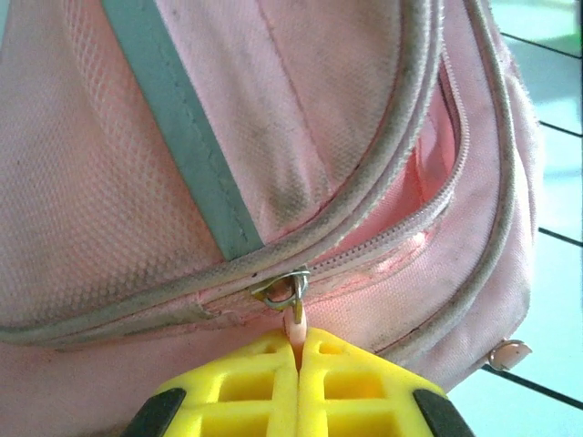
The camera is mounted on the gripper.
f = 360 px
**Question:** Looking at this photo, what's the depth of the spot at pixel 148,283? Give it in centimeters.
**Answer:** ~8.0 cm

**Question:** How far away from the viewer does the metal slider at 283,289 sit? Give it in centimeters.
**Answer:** ~8.4 cm

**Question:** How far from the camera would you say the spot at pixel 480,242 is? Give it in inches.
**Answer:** ~4.3 in

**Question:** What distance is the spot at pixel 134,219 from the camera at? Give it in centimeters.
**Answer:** ~8.1 cm

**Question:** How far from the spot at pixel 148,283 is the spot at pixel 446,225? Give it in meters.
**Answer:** ~0.086 m

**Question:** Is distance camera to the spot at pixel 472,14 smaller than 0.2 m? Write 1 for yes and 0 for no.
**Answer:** 1

